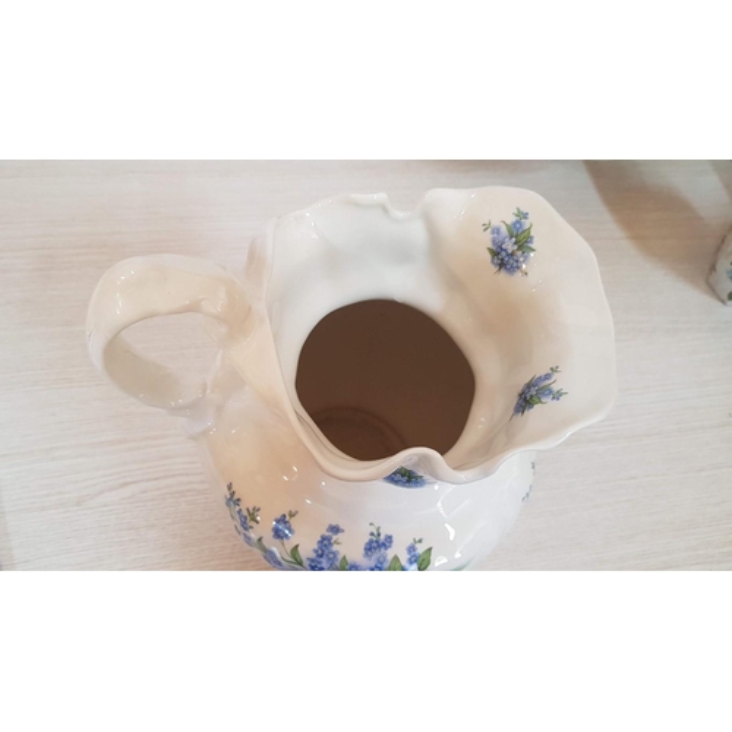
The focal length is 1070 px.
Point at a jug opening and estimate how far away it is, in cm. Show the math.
Pixel: (384, 379)
Endpoints: (300, 352), (469, 409)
Size in pixels = sqrt((469 - 300)^2 + (409 - 352)^2) = 178 px
True size ≈ 8.8 cm
Distance from the camera = focal length * true size / size in pixels = 1070 * 8.8 / 178 = 52.9 cm
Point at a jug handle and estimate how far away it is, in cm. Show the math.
Pixel: (154, 300)
Endpoints: (109, 378), (208, 262)
Size in pixels = sqrt((208 - 109)^2 + (378 - 262)^2) = 153 px
True size ≈ 6.5 cm
Distance from the camera = focal length * true size / size in pixels = 1070 * 6.5 / 153 = 45.5 cm
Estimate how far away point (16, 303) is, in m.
0.696
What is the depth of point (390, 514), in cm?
52.1
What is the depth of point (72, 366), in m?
0.675
